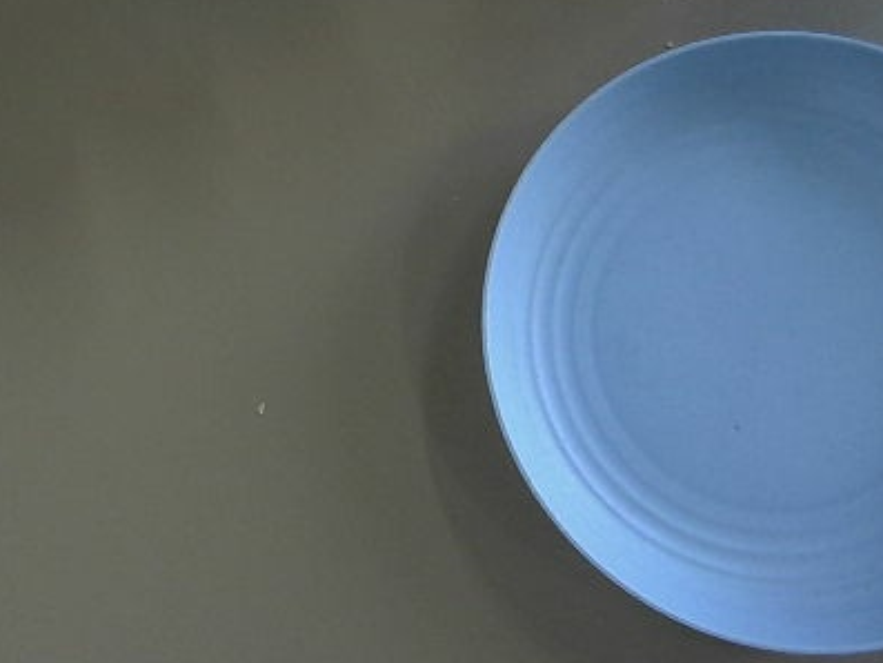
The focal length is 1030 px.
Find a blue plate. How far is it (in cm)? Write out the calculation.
Pixel: (752, 297)
Edges: (750, 34), (750, 644)
Size in pixels = 644 - 34 = 610 px
Physical size ≈ 22.4 cm
Distance = focal length · physical size / size in pixels = 1030 · 22.4 / 610 = 37.8 cm
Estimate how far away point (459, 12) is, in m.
0.429
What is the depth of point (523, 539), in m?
0.393
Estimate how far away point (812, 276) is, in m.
0.401
